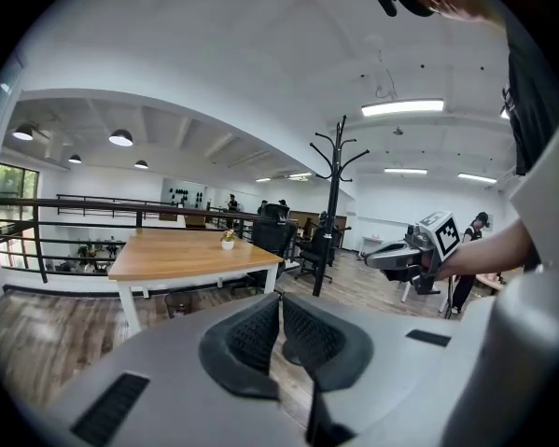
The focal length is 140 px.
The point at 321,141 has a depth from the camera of 307 cm.
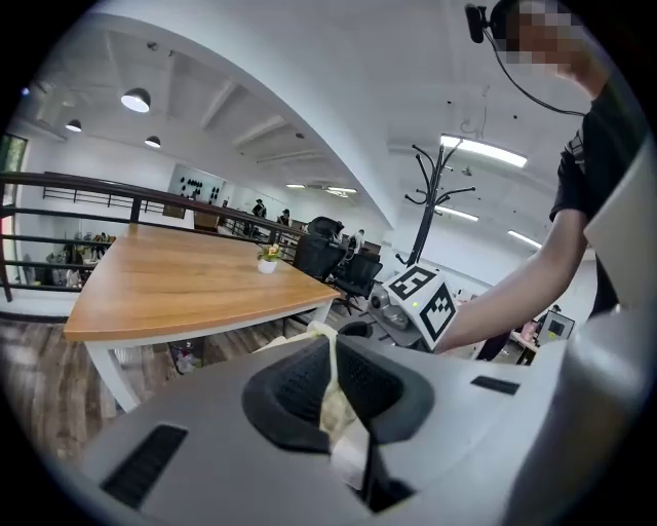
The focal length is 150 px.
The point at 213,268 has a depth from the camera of 55 cm.
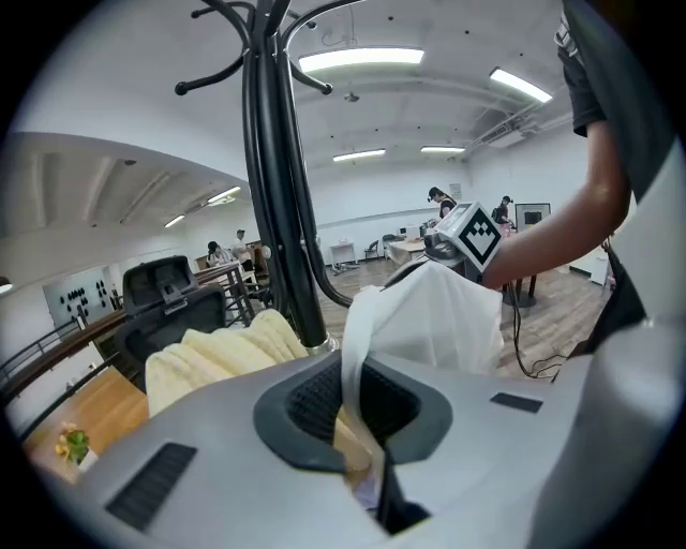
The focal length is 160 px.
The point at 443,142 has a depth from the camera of 325 cm.
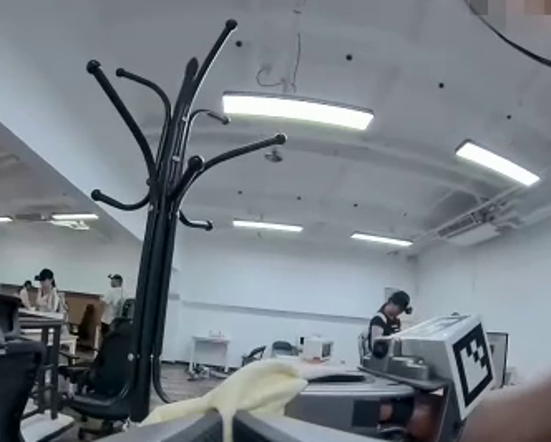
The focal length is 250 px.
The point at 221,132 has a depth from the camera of 316 cm.
